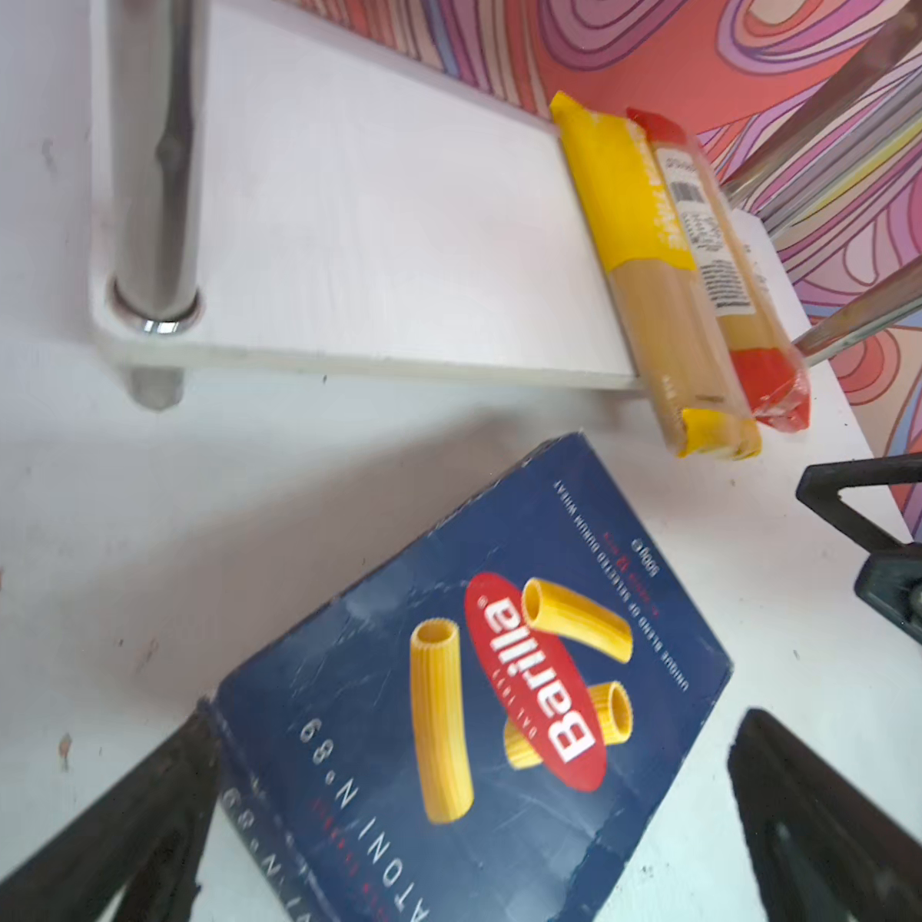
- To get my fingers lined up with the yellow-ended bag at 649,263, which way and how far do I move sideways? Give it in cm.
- For the yellow-ended bag at 649,263: 12.1cm to the right.
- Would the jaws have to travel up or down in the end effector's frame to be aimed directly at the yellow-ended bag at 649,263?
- To aim directly at the yellow-ended bag at 649,263, the end effector must shift, in its own frame, up.
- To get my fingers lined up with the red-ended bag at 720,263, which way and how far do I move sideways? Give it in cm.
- For the red-ended bag at 720,263: 19.3cm to the right.
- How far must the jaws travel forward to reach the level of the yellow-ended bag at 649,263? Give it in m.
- Looks like 0.294m.
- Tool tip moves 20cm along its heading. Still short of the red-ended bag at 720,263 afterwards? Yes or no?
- yes
